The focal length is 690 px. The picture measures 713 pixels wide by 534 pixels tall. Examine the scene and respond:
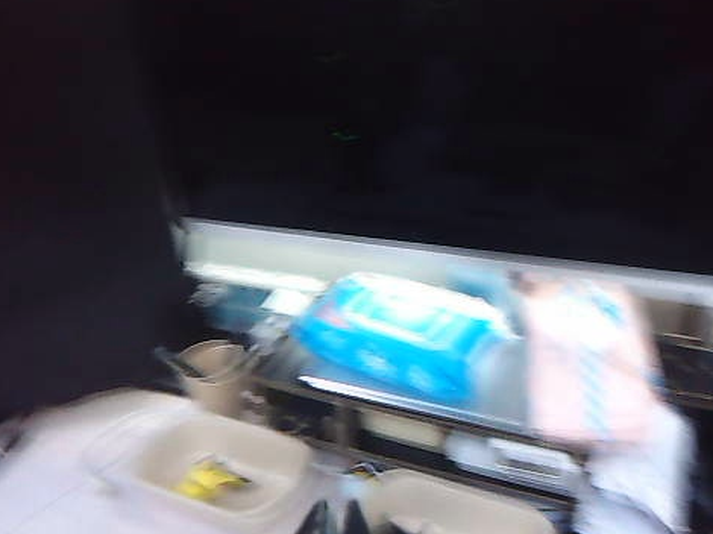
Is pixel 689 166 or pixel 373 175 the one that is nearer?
pixel 689 166

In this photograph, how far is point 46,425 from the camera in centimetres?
90.2

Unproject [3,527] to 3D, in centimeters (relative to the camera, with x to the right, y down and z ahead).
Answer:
(-36.5, 26.9, 75.7)

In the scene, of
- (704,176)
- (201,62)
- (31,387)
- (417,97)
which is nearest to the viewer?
(704,176)

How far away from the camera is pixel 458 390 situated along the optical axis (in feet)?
2.19

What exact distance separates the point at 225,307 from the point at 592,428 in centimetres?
53.6

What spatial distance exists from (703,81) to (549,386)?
0.929ft

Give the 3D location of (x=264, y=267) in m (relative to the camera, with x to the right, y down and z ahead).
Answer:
(-0.138, 0.001, 1.053)

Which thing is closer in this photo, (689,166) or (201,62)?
(689,166)

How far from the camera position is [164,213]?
78.3cm

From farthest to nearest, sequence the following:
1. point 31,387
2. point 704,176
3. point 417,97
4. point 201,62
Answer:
point 31,387
point 201,62
point 417,97
point 704,176

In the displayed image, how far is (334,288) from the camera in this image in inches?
31.40

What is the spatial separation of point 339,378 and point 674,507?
1.090 feet

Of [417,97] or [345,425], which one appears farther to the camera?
[345,425]

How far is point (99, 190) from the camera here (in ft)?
2.48

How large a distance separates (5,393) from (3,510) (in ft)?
0.46

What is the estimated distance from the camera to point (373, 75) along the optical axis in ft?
1.94

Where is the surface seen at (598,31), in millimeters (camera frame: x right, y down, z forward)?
(177, -173, 490)

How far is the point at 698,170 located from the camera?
50.8 centimetres

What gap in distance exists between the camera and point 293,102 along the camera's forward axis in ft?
2.12

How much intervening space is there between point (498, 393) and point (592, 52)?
1.109 feet

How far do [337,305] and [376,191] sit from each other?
6.37 inches

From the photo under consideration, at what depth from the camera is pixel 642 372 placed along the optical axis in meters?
0.62
